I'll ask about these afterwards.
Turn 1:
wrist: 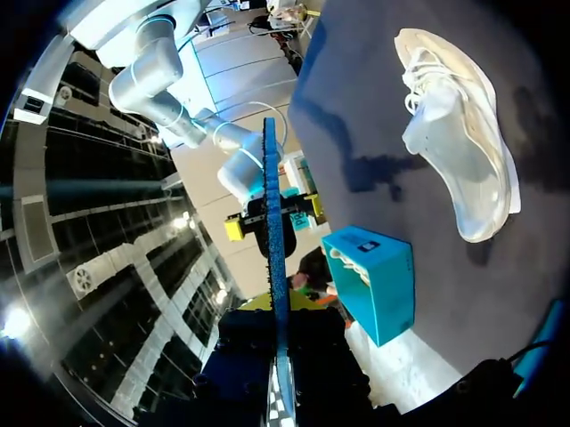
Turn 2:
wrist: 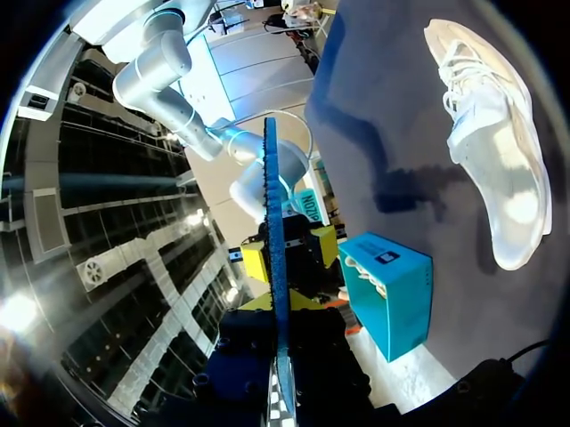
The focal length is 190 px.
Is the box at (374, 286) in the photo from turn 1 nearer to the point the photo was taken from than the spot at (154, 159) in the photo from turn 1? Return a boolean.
True
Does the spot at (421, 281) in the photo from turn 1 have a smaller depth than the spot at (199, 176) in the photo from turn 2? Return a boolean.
True
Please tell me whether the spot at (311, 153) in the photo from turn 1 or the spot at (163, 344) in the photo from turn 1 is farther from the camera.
The spot at (163, 344) in the photo from turn 1
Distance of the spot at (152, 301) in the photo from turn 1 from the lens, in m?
3.87 meters
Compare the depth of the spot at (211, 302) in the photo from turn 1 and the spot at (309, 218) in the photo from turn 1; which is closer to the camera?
The spot at (309, 218) in the photo from turn 1
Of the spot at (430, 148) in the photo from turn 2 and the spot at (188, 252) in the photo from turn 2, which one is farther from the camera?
The spot at (188, 252) in the photo from turn 2
